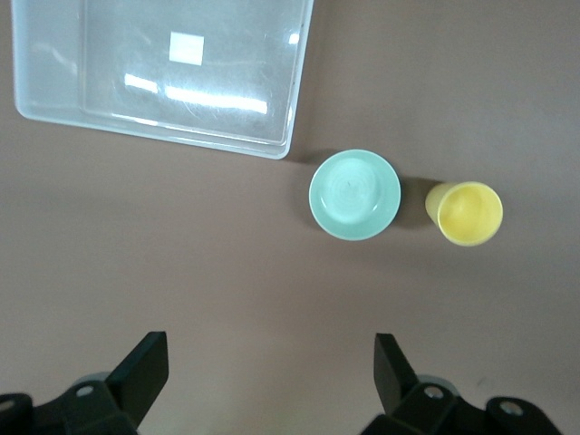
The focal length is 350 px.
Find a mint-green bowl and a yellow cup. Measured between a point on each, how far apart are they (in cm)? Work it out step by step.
Mint-green bowl: at (354, 195), depth ≈ 50.4 cm
Yellow cup: at (469, 213), depth ≈ 46.6 cm
Gap across the image ≈ 15.0 cm
Depth gap = 50.4 - 46.6 = 3.8 cm
Distance = sqrt(gap across the image^2 + depth gap^2) = sqrt(15.0^2 + 3.8^2) = 15.5 cm
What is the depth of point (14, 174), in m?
0.52
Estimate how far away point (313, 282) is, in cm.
54.0
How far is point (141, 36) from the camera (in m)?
0.47
